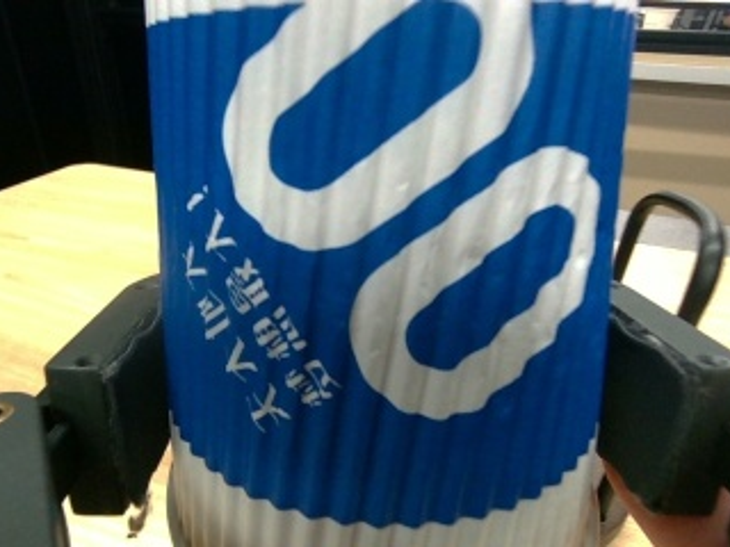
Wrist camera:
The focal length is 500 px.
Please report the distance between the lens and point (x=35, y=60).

about 1.152 m

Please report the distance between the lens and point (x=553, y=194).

about 0.052 m

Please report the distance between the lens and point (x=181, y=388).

about 0.064 m

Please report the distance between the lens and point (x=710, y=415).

about 0.067 m

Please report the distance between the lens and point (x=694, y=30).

about 0.950 m

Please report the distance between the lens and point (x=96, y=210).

about 0.469 m

